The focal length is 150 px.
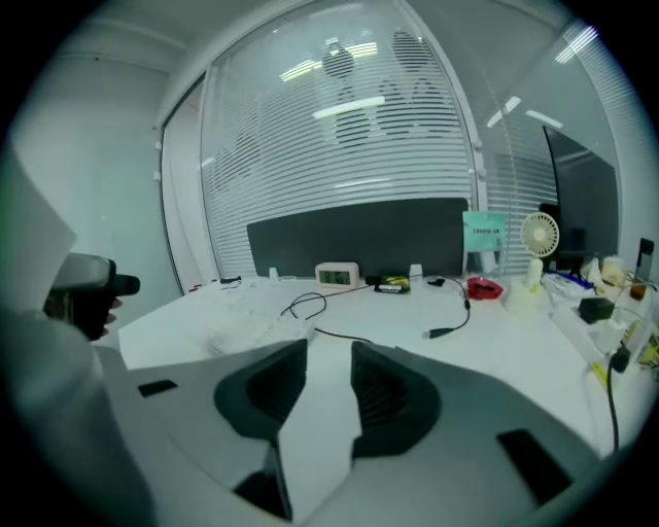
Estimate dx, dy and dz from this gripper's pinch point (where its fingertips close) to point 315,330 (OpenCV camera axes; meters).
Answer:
(-0.023, 0.083, 0.194)

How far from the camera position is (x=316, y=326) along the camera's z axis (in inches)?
12.39

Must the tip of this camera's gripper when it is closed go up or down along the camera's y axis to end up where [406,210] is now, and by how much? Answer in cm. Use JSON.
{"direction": "up", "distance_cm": 20.8}

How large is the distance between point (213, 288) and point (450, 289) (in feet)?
3.02

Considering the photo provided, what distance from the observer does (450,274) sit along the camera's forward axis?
415 millimetres

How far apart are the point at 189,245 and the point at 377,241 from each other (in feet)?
6.77

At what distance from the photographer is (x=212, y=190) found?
708 mm

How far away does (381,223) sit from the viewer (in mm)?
445

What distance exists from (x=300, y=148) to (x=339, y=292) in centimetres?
55.7

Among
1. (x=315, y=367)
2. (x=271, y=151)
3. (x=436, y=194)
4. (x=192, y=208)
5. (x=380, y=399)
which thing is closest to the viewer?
(x=380, y=399)

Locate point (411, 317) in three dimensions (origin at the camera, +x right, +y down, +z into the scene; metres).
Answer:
(0.170, 0.113, 0.296)

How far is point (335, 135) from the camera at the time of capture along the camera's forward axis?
469mm

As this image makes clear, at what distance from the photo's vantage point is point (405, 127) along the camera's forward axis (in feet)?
1.28

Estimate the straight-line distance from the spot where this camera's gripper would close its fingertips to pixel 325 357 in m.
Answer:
0.16

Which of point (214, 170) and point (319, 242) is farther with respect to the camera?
point (214, 170)

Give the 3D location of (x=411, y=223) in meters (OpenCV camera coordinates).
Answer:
(0.236, -0.117, 0.417)

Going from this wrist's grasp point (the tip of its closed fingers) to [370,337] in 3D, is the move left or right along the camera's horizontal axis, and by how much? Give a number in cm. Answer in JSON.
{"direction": "right", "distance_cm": 8.0}

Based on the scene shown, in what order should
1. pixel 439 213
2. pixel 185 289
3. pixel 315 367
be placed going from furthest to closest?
pixel 185 289
pixel 439 213
pixel 315 367

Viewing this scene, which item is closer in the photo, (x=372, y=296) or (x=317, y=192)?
(x=372, y=296)

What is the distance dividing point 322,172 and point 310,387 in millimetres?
607

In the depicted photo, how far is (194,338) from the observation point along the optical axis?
27.1 cm

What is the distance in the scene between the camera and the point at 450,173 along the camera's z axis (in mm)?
386

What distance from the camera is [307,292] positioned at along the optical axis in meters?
0.48

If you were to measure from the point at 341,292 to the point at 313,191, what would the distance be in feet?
1.24

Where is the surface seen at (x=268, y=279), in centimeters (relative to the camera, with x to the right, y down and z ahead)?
(-27.4, 6.8, 65.7)

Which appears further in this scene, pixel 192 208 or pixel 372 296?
pixel 192 208

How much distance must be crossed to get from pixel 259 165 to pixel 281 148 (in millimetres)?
125
